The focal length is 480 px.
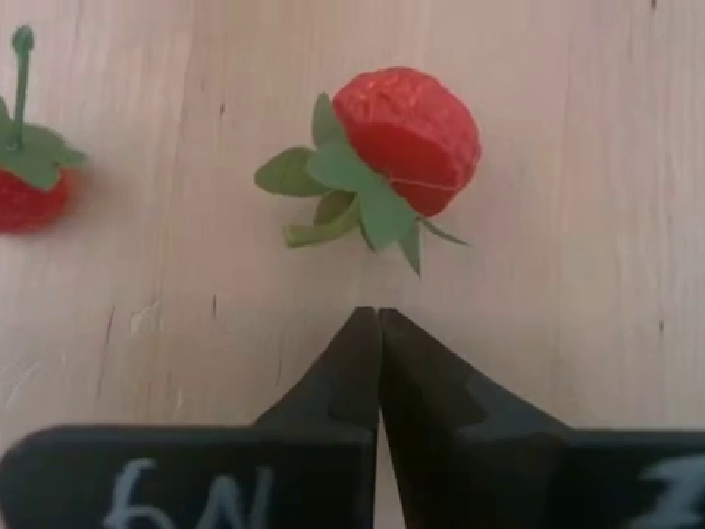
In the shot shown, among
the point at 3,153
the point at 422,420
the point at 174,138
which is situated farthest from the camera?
the point at 174,138

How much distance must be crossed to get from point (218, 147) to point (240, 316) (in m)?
0.040

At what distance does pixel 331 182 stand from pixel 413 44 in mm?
55

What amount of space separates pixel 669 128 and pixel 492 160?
4.6cm

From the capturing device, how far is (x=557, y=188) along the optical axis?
0.118m

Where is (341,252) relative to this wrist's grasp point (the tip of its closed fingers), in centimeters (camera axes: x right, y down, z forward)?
(-0.8, -2.1, 0.3)

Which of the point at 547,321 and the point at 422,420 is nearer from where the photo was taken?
the point at 422,420

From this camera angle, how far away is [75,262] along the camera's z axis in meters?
0.108

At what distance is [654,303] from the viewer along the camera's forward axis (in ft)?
0.387

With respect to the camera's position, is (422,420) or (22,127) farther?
(22,127)

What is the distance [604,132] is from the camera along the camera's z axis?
0.395 feet

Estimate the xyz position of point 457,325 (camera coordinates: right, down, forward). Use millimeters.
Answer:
(25, 14, 114)

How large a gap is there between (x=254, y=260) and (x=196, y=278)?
0.014 metres

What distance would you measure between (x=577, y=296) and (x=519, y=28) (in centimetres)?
6.8

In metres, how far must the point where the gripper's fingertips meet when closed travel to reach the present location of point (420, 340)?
0.021

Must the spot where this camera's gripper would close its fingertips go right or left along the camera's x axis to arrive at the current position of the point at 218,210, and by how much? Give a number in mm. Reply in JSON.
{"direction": "left", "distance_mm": 37}

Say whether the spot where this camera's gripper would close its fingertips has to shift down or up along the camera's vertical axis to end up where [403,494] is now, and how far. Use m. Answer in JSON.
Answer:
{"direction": "down", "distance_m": 0.021}

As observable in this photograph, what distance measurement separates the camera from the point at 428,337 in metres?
0.090

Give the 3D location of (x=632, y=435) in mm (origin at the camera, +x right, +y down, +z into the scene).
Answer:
(21, 13, 37)

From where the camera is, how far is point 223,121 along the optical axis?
4.45 inches

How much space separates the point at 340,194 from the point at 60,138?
2.71 inches

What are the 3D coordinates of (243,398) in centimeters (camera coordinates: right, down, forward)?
(-2.5, 3.1, 10.8)

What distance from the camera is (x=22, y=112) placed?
94mm

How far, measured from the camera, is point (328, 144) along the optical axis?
0.085 m

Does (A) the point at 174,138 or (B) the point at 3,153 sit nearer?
(B) the point at 3,153

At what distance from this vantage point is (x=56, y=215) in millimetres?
103

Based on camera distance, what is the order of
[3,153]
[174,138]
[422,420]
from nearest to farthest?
1. [422,420]
2. [3,153]
3. [174,138]
